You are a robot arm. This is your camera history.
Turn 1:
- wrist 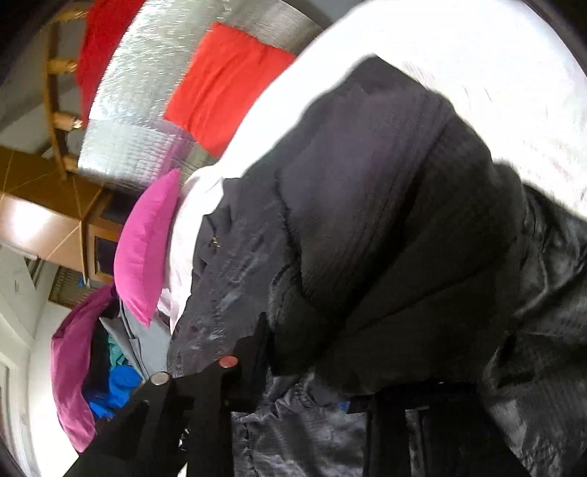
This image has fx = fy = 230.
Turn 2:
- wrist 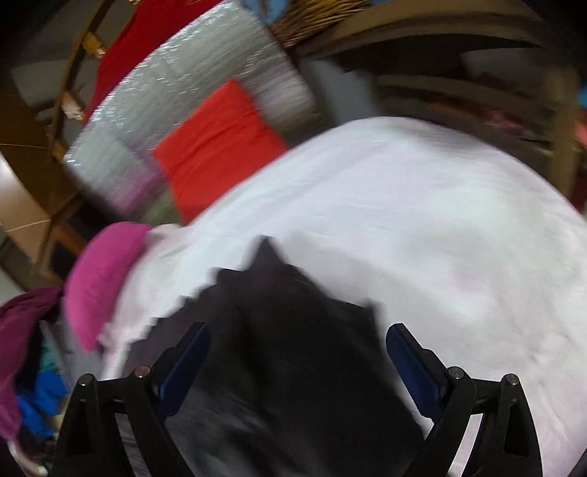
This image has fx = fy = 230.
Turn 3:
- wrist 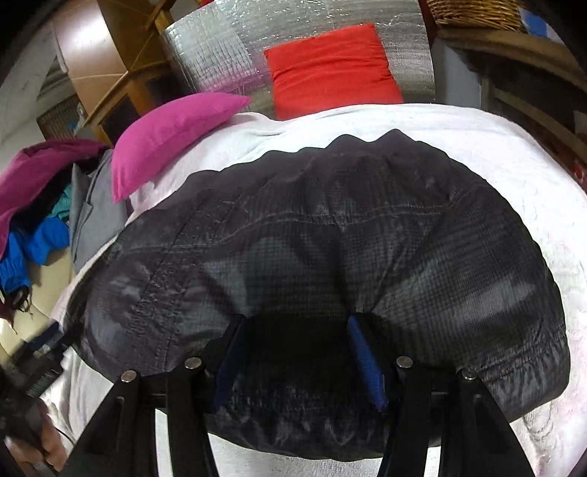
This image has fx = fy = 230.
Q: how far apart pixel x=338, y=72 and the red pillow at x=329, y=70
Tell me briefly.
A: Estimated: 31 mm.
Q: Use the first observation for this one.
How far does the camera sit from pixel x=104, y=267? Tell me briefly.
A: Somewhere near 833 mm.
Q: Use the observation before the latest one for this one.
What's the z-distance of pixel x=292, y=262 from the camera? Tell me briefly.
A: I'd estimate 298 mm.
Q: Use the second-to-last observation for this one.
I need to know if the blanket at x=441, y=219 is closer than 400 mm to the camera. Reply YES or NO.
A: YES.
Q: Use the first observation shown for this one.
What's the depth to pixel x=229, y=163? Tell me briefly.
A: Maybe 483 mm.
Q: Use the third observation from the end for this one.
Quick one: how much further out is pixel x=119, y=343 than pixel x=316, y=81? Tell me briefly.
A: About 306 mm further away.
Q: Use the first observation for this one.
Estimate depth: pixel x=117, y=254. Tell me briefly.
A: Its depth is about 503 mm.
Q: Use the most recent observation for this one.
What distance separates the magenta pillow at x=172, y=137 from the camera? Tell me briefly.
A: Looks like 430 mm.
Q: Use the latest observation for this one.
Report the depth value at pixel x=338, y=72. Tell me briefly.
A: Estimated at 549 mm.
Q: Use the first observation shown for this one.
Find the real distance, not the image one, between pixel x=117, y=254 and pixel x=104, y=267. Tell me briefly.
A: I'd say 551 mm.
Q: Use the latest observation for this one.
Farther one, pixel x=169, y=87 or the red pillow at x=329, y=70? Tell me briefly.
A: Pixel x=169, y=87 sits farther back.
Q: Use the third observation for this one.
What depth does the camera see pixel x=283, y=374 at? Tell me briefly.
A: Looks like 87 mm.
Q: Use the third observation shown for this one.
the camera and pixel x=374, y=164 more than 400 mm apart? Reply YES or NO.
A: NO.
